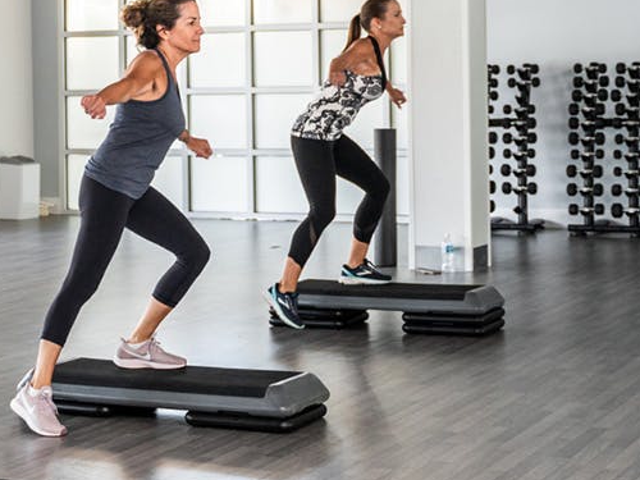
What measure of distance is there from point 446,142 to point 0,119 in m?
5.41

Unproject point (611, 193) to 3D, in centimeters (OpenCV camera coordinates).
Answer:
(210, -34, 1243)

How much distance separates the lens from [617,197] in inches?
492

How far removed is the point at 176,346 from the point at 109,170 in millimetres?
1990

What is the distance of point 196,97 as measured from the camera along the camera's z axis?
1383 cm

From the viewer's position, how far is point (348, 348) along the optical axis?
21.8 feet

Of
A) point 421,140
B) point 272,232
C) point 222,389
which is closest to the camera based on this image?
point 222,389

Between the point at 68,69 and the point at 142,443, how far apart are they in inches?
384

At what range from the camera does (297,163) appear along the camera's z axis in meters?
7.13

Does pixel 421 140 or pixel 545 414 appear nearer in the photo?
pixel 545 414

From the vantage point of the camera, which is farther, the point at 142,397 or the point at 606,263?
the point at 606,263

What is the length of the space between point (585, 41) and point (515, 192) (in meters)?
1.21

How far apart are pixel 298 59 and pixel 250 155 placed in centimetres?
89

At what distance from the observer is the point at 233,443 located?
476 centimetres

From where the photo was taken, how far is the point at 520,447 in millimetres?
4748

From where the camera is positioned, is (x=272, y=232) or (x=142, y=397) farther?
(x=272, y=232)

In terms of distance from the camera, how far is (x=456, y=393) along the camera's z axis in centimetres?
563

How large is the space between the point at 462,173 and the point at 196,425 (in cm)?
475

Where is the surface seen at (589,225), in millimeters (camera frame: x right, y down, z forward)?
(1876, -103, 12015)

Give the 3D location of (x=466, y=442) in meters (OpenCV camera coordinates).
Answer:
(0.41, 0.57, 4.82)

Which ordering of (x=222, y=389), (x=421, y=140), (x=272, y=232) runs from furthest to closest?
(x=272, y=232) > (x=421, y=140) > (x=222, y=389)

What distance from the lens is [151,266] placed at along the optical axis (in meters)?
9.77

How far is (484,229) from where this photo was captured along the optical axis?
32.4 feet
